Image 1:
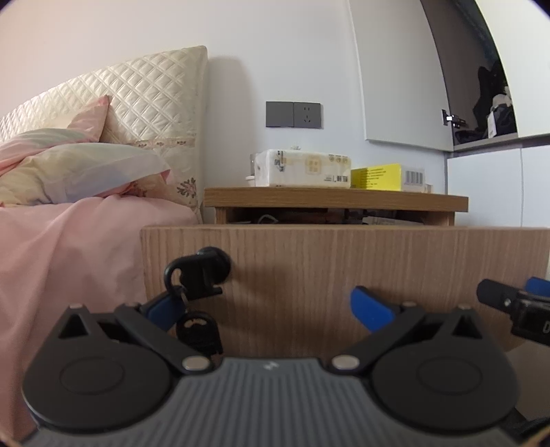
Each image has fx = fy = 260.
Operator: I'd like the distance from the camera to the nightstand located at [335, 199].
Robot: 12.0 in
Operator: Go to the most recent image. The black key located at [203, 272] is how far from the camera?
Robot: 5.0 in
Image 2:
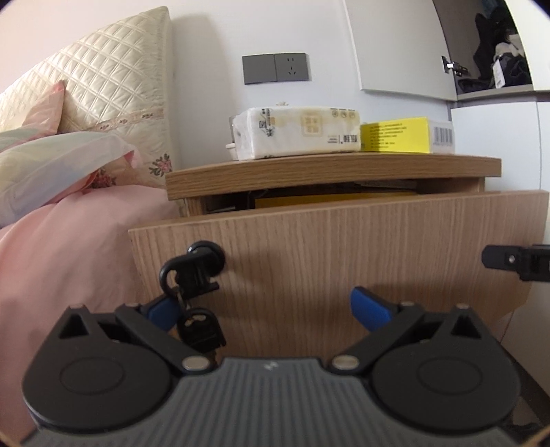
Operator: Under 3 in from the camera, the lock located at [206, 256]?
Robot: no
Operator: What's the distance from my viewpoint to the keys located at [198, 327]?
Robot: 4.9 in
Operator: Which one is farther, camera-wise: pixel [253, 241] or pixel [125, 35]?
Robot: pixel [125, 35]
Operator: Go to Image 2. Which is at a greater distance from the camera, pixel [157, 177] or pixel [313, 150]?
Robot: pixel [157, 177]
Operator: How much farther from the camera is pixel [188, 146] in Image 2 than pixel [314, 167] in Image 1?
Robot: 10.0 in
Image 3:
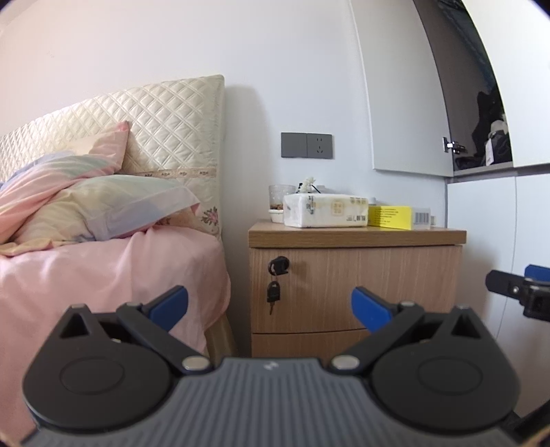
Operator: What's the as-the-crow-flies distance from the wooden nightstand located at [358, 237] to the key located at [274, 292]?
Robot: 5.7 in
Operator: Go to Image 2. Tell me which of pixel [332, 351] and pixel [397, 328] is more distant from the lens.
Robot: pixel [332, 351]
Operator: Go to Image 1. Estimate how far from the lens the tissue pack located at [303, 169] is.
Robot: 13.7 in
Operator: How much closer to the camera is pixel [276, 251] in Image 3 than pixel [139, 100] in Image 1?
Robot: 8.0 in
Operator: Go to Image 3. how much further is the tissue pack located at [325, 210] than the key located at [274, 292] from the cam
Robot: 2.1 in
